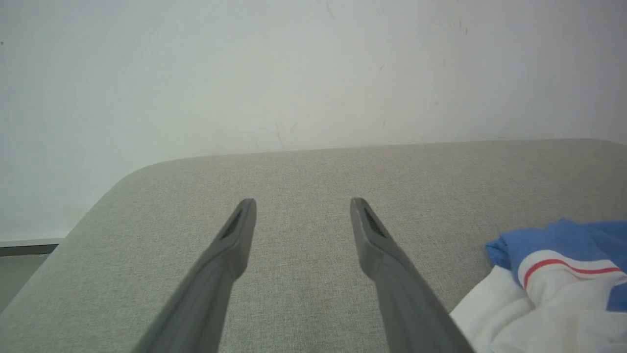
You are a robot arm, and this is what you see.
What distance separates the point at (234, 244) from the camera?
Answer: 3.0 in
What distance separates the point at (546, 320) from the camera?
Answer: 5.8 in
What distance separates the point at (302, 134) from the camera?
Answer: 24.0 in
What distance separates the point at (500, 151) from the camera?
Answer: 16.5 in
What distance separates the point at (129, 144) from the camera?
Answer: 23.1 in
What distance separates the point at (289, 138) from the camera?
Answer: 24.1 in
